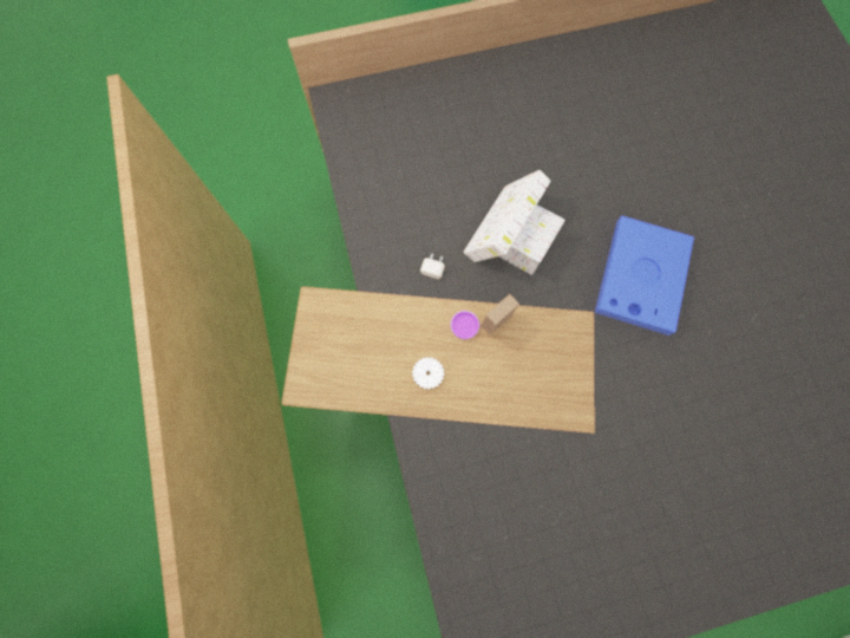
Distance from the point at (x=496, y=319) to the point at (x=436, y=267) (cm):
16.2 cm
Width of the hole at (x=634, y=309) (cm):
2.5 cm
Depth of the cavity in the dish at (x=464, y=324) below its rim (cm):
1.0 cm
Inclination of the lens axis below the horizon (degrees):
74°
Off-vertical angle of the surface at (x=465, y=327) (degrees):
89°
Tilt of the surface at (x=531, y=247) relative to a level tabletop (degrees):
0°
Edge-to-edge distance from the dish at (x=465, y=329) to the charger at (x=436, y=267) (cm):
7.7 cm
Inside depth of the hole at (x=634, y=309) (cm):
1.9 cm
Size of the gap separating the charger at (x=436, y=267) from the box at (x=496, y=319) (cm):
11.8 cm
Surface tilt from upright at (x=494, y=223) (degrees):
27°
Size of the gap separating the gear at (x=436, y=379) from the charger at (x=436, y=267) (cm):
15.4 cm
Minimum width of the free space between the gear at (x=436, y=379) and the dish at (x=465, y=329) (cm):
5.9 cm
